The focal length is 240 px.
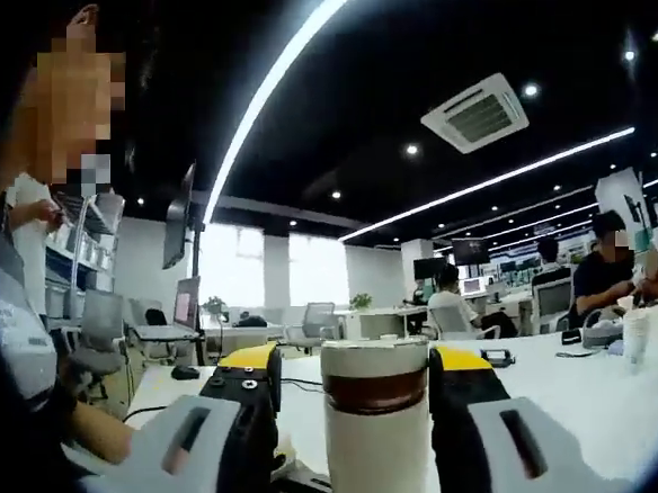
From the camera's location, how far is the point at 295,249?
5.371 meters

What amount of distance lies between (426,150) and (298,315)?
12.958 feet

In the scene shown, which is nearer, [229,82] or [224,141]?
[229,82]

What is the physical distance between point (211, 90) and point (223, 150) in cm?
97.5

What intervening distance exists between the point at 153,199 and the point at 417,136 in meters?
4.491

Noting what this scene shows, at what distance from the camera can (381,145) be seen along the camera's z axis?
2910 millimetres

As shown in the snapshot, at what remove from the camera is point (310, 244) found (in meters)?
5.602

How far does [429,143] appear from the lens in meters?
2.791

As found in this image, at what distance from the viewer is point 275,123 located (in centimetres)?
247.3

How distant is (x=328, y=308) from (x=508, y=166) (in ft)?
12.166

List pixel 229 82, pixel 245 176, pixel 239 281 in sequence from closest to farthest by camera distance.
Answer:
1. pixel 229 82
2. pixel 245 176
3. pixel 239 281

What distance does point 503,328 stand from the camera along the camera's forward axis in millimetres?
1826

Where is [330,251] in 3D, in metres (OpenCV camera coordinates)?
(0.042, 0.122, 5.801)

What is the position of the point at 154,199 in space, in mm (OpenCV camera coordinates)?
(-3236, -841, 3473)

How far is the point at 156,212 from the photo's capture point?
3736mm

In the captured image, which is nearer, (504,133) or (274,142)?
(504,133)

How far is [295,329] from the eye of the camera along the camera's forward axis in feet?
10.197

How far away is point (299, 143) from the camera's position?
285.1cm

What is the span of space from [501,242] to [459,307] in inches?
192.64

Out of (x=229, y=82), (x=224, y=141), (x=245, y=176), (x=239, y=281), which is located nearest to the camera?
(x=229, y=82)

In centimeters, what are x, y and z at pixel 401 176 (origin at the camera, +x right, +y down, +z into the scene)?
(114.7, -113.0, 356.3)

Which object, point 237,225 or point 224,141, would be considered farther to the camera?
point 237,225

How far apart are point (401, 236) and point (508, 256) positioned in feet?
10.210
